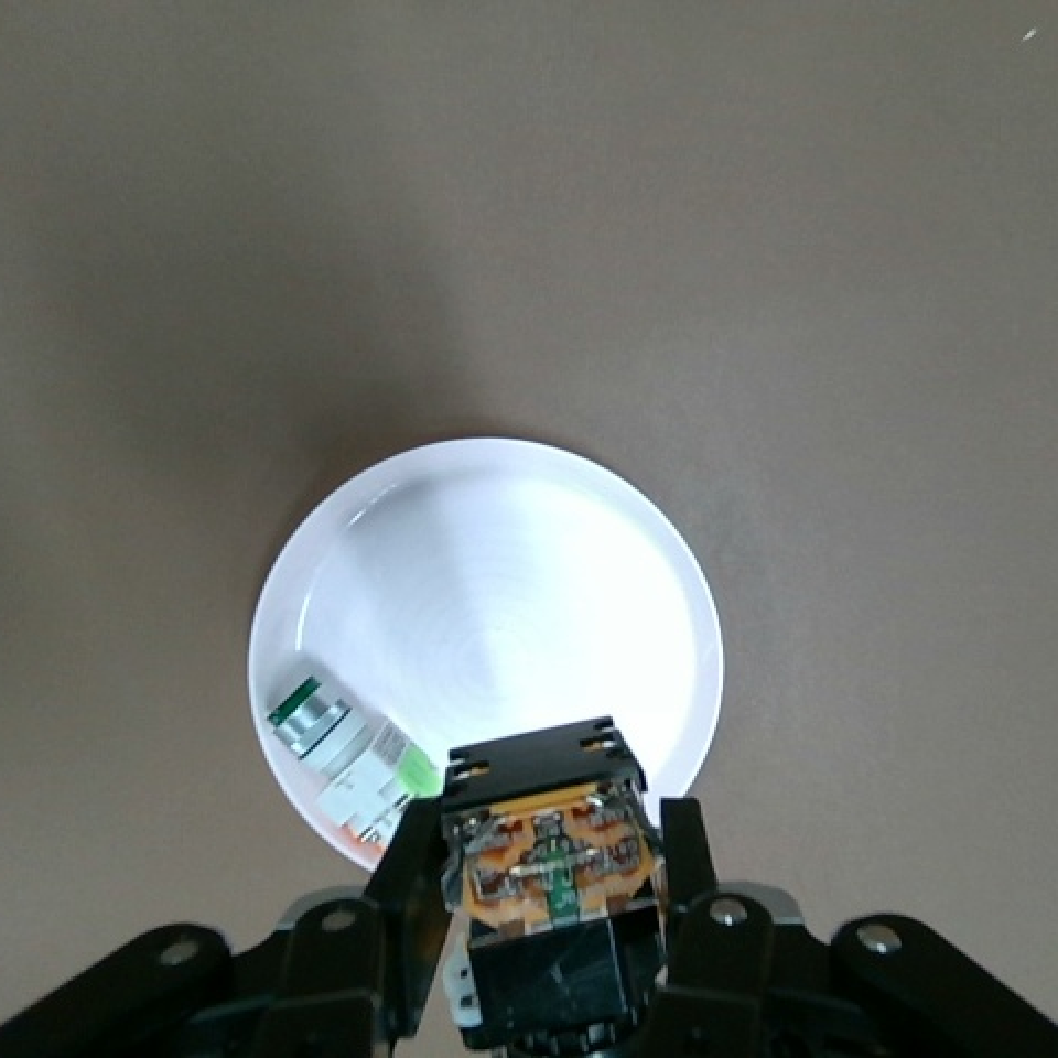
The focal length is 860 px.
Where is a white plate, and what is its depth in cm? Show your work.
Location: (483, 585)
Edge pixels: (249, 685), (711, 599)
Size in the image = sqrt((711 - 249)^2 + (685 - 599)^2) = 470 px
Real size ≈ 18.2 cm
Distance = focal length * real size / size in the image = 860 * 18.2 / 470 = 33.3 cm
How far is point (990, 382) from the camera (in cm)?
35.7
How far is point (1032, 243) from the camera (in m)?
0.353
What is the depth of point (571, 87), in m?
0.332
